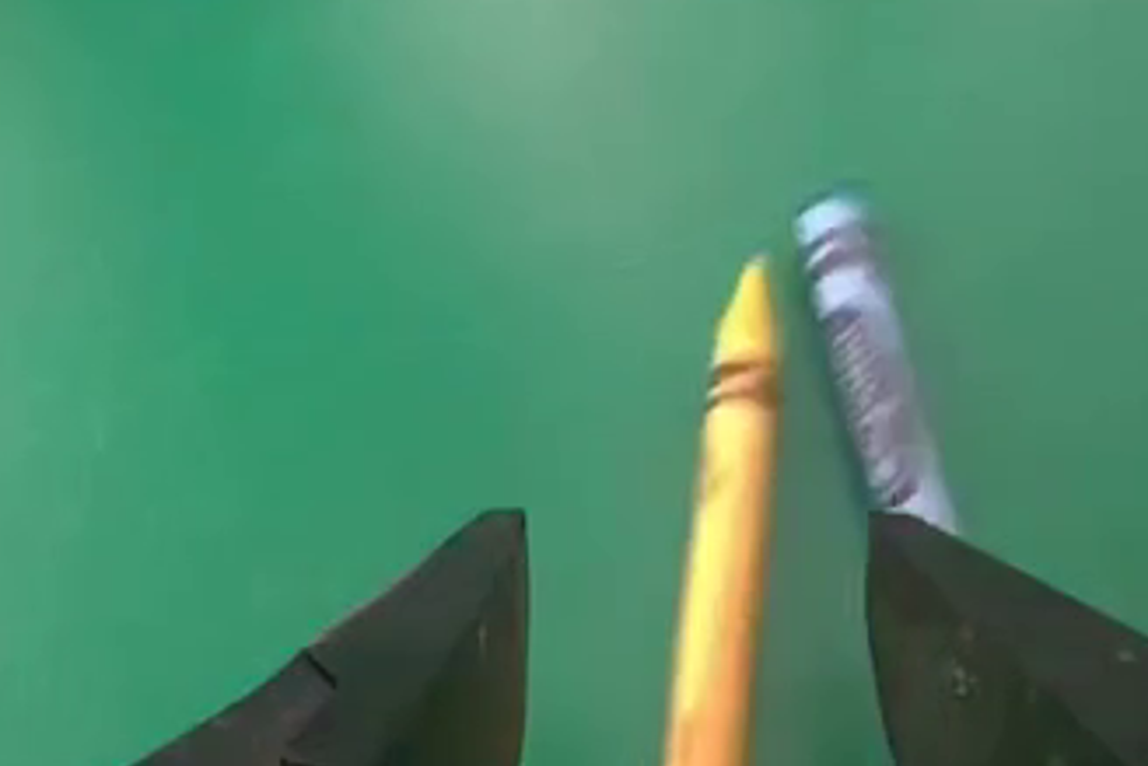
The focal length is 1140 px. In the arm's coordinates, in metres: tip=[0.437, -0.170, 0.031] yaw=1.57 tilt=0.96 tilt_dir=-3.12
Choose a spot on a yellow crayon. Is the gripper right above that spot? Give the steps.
Yellow crayon: at (712, 603)
Where the gripper would land: (696, 637)
Error right in the image ≈ 0.002 m
Error up in the image ≈ 0.004 m
Image right, in the arm's axes = (cos(yaw), sin(yaw)) = (cos(1.57), sin(1.57)) = (0.001, 1.000)
Image up, in the arm's axes = (-sin(yaw), cos(yaw)) = (-1.000, 0.001)
Move = error right × image right + error up × image up = 0.002 × (0.001, 1.000) + 0.004 × (-1.000, 0.001) = (-0.004, 0.002) m
New position = tip + move = (0.437, -0.170) + (-0.004, 0.002) = (0.433, -0.168) m
Distance to move = √((-0.004)² + 0.002²) = 0.004 m
Lined up (within 0.02 m)? 0.004 < 0.02, so yes
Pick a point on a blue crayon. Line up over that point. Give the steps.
Blue crayon: at (869, 372)
Where the gripper would land: (696, 637)
Error right in the image ≈ 0.023 m
Error up in the image ≈ 0.034 m
Image right, in the arm's axes = (cos(yaw), sin(yaw)) = (cos(1.57), sin(1.57)) = (0.001, 1.000)
Image up, in the arm's axes = (-sin(yaw), cos(yaw)) = (-1.000, 0.001)
Move = error right × image right + error up × image up = 0.023 × (0.001, 1.000) + 0.034 × (-1.000, 0.001) = (-0.034, 0.023) m
New position = tip + move = (0.437, -0.170) + (-0.034, 0.023) = (0.403, -0.147) m
Distance to move = √((-0.034)² + 0.023²) = 0.041 m
Lined up before the move (within 0.02 m)? 0.041 ≥ 0.02, so no
